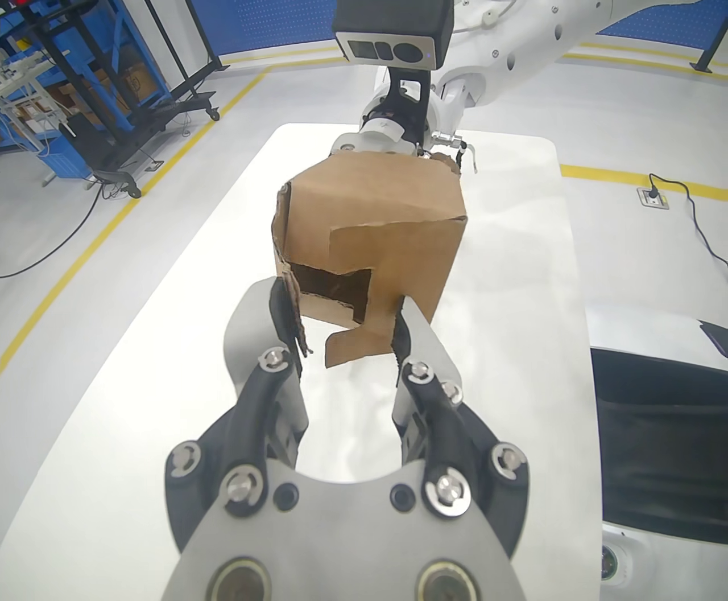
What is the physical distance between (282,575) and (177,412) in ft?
1.122

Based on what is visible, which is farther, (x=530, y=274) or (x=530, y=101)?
(x=530, y=101)

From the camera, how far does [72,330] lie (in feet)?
4.110

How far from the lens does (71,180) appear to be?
208.3cm

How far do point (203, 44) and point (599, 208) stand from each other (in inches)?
151.24

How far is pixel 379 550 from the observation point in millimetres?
53

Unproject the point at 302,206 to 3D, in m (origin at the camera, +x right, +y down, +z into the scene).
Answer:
(-0.021, -0.044, 0.123)

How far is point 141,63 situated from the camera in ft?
7.158

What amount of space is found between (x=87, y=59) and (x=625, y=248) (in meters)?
3.513

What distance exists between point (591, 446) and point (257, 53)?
384.1 centimetres

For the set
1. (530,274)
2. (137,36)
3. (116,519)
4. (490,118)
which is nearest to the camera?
(116,519)

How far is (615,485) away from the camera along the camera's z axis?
0.464m

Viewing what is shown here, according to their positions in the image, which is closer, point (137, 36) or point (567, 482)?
point (567, 482)

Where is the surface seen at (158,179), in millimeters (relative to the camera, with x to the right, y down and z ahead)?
(-1299, -852, 1804)

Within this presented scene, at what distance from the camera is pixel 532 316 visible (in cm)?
33.2

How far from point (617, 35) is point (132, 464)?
373.4 cm

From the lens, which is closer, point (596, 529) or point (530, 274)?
point (596, 529)

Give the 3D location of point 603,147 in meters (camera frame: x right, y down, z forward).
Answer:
(1.375, -0.843, 1.354)

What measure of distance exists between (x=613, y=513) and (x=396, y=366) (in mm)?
545

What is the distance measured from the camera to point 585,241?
110.1cm

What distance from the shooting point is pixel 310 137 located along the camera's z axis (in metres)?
0.597

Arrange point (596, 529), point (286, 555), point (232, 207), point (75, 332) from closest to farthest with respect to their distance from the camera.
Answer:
1. point (286, 555)
2. point (596, 529)
3. point (232, 207)
4. point (75, 332)

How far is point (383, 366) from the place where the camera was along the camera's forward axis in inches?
12.66
